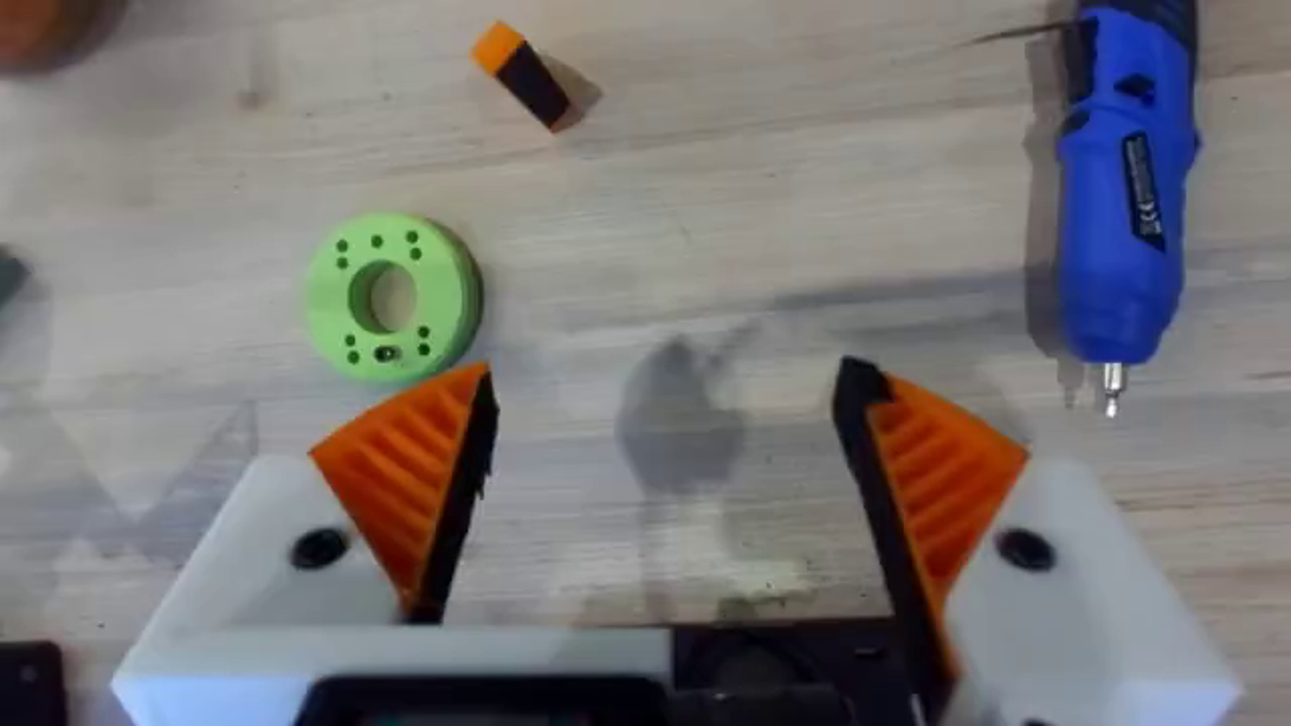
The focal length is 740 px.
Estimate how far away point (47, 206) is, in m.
0.422
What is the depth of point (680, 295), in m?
0.374
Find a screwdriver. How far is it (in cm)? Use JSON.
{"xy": [1132, 142], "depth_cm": 30.6}
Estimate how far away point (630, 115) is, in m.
0.376
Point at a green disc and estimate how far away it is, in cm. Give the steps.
Location: (378, 243)
Edges: (307, 297), (481, 297)
Size in pixels = 481 - 307 = 174 px
True size: about 9.0 cm
Depth = focal length * true size / size in pixels = 740 * 9.0 / 174 = 38.3 cm
